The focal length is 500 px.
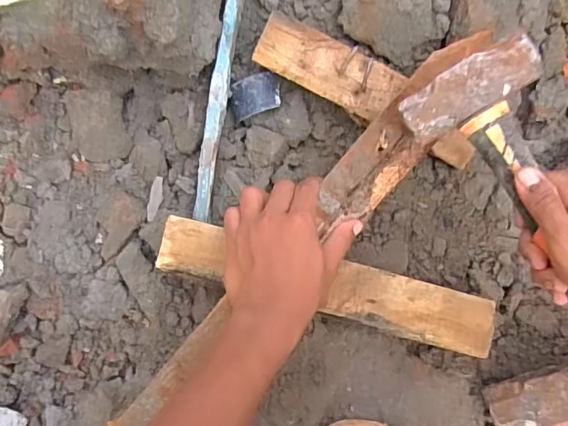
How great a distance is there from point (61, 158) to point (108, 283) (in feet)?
0.487

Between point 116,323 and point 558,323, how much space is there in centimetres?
45.0

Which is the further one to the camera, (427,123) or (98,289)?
(98,289)

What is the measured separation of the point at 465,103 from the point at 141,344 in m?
0.384

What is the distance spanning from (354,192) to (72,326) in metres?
0.324

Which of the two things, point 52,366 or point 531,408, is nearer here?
point 531,408

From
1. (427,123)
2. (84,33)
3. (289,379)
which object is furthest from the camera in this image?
(289,379)

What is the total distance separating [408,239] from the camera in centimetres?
54.4

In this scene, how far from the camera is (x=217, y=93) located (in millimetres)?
515

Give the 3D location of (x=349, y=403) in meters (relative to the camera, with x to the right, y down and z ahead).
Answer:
(0.066, 0.192, 0.509)

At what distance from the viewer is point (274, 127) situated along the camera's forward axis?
0.550 metres

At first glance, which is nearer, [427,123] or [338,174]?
[427,123]

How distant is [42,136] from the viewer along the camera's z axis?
54.7cm

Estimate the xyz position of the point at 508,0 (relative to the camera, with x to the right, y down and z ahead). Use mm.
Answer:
(219, -207, 491)

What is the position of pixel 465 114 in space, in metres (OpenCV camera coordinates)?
(0.133, -0.072, 0.369)

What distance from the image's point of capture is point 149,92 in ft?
1.909

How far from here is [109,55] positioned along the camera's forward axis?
461 mm

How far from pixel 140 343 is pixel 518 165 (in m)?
0.391

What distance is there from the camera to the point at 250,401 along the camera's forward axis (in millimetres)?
342

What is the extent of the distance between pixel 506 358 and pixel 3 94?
0.594m

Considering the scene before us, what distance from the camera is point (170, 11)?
0.442m

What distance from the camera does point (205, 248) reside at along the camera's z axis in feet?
1.556

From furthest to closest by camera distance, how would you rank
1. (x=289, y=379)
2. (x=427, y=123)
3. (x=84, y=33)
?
(x=289, y=379)
(x=84, y=33)
(x=427, y=123)
